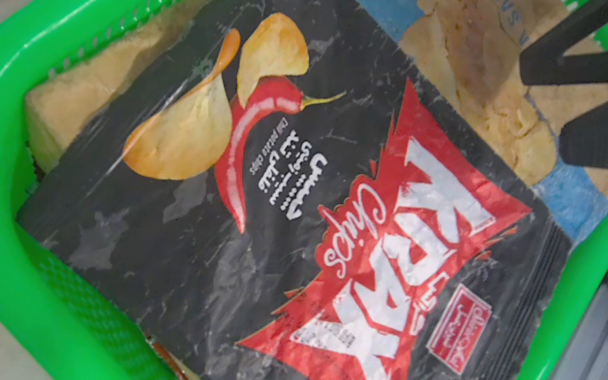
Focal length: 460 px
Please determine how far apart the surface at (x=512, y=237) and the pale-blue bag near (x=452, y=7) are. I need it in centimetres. 10.6 centimetres
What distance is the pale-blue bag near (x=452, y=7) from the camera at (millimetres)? 249 millimetres
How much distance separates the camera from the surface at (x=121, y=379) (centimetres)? 15.0 centimetres
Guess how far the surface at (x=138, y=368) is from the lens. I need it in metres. 0.167 metres
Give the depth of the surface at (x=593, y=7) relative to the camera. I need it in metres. 0.204 metres
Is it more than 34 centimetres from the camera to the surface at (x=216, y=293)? no
